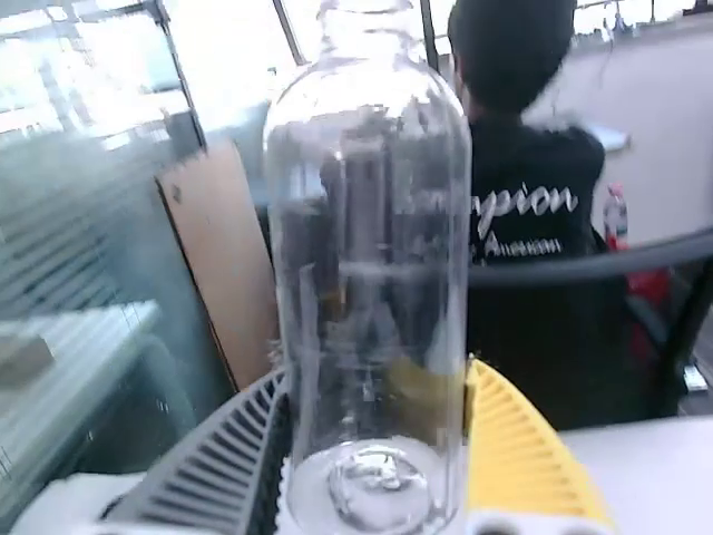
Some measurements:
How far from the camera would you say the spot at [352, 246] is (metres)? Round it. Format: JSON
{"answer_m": 0.10}
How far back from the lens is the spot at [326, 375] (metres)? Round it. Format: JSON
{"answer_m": 0.11}
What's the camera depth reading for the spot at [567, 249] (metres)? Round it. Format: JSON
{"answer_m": 0.65}
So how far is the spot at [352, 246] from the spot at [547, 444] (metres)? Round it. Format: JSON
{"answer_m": 0.05}
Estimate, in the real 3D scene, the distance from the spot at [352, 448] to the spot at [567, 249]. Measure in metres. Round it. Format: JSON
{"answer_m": 0.61}
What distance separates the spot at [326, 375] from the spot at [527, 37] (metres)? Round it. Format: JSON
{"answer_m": 0.59}
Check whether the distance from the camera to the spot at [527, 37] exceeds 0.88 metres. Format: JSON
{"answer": false}
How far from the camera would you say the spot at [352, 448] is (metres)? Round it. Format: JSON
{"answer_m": 0.11}
